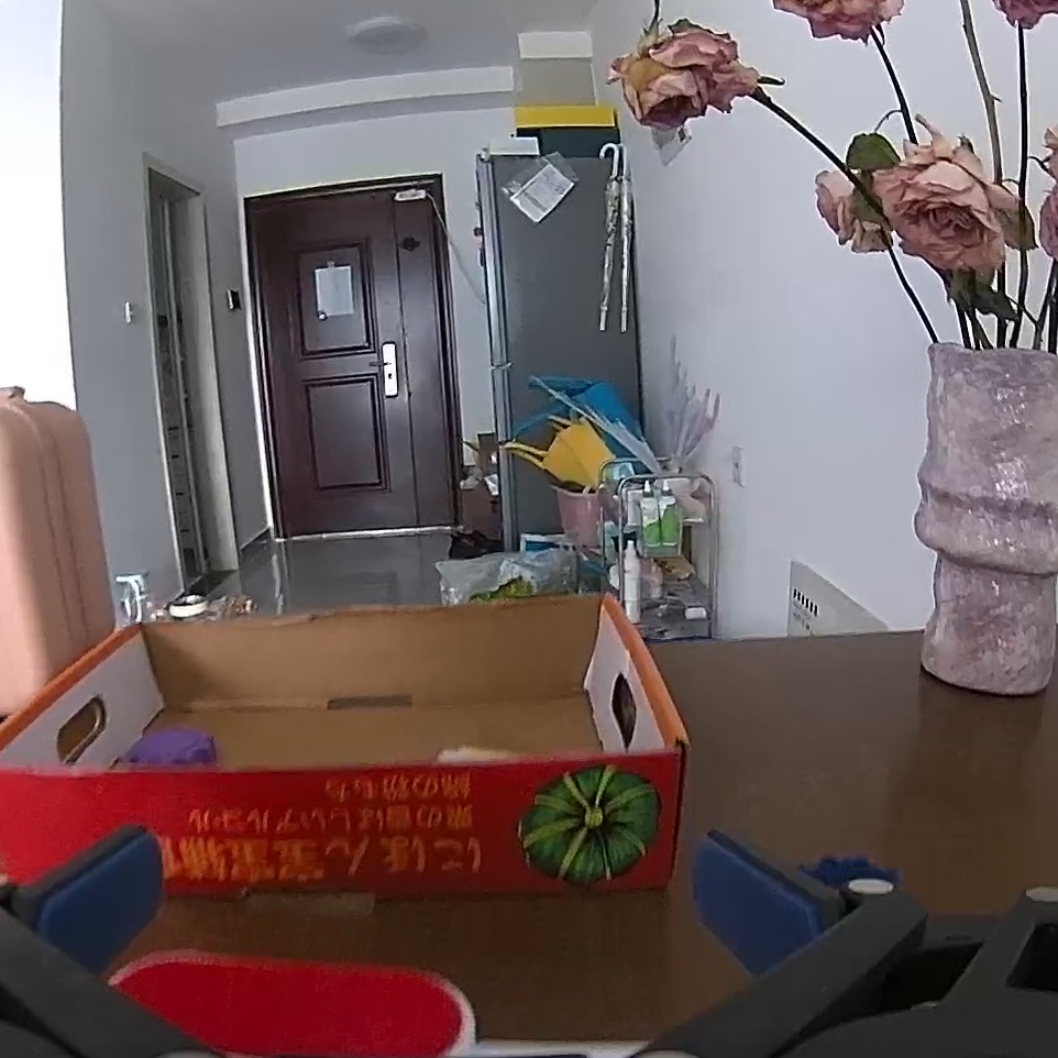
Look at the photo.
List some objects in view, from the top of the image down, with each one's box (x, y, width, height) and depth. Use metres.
1. dried pink rose: [609, 23, 150, 107], 0.321 m
2. dried pink rose: [873, 121, 147, 154], 0.293 m
3. gray refrigerator: [477, 152, 164, 397], 2.783 m
4. dried pink rose: [816, 170, 75, 83], 0.472 m
5. brown door: [247, 180, 209, 356], 4.459 m
6. metal rolling cart: [599, 462, 120, 180], 1.888 m
7. purple object: [123, 727, 95, 38], 0.470 m

